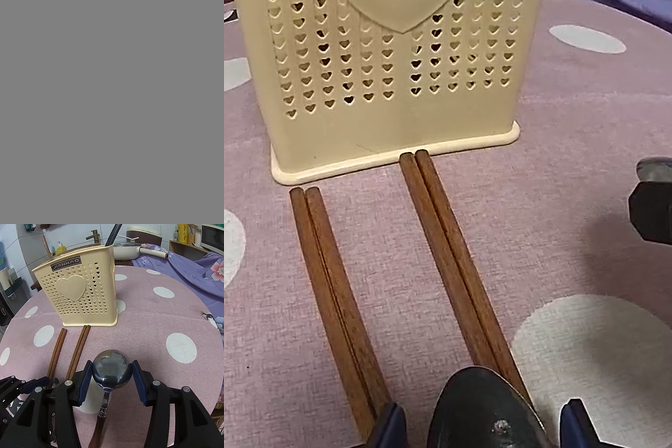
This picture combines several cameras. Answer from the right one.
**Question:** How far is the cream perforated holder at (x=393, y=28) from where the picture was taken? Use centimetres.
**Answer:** 17.2 centimetres.

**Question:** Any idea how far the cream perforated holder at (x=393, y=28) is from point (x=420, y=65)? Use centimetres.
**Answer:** 2.4 centimetres.

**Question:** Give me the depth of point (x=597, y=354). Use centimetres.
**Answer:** 14.7 centimetres.

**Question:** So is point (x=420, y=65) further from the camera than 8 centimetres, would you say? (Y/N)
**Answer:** Y.

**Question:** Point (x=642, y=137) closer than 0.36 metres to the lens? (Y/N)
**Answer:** Y.

